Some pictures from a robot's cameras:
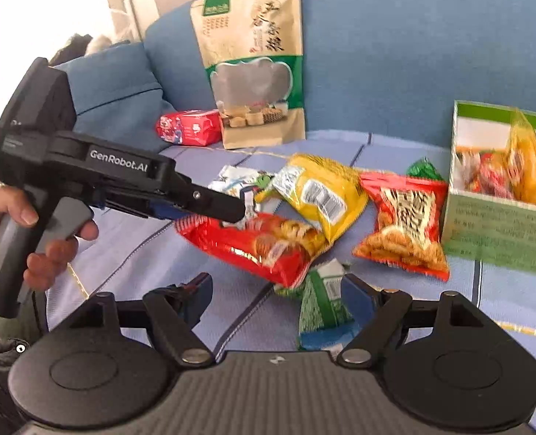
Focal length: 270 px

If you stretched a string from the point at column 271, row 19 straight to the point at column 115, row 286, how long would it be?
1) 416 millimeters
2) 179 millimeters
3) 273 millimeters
1)
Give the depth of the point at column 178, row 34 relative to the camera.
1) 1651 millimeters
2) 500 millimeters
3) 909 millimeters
2)
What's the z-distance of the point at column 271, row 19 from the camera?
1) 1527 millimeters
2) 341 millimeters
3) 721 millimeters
2)
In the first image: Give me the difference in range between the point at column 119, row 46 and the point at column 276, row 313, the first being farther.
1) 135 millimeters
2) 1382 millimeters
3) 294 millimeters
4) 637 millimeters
3)
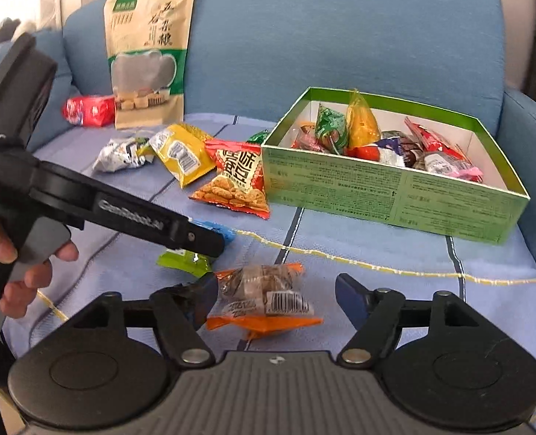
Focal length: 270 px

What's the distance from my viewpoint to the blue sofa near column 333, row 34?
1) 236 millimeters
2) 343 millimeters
2)
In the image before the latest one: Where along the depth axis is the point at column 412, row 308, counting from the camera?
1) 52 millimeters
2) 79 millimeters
2)
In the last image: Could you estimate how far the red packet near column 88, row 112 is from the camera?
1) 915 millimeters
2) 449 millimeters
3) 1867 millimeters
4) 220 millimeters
2)
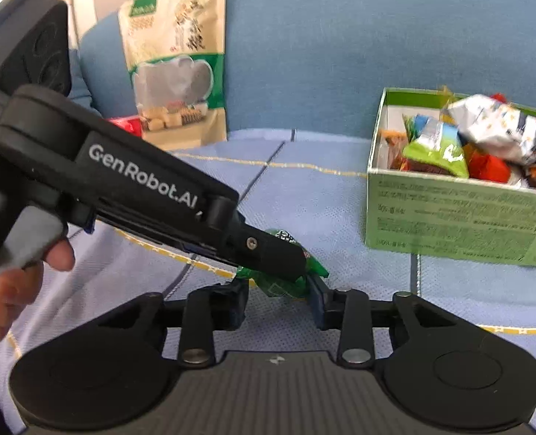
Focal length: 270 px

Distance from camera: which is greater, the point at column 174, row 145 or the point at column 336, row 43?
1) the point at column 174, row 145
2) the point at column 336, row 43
1)
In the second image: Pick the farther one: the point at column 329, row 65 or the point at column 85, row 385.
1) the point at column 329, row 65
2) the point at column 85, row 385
1)
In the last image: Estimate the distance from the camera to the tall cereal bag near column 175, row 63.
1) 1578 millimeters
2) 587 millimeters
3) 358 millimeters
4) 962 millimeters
3)
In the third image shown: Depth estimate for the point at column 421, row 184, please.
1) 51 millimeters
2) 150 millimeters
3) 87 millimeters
2)
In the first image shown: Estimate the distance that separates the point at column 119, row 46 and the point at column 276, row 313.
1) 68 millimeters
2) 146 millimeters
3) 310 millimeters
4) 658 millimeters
4)
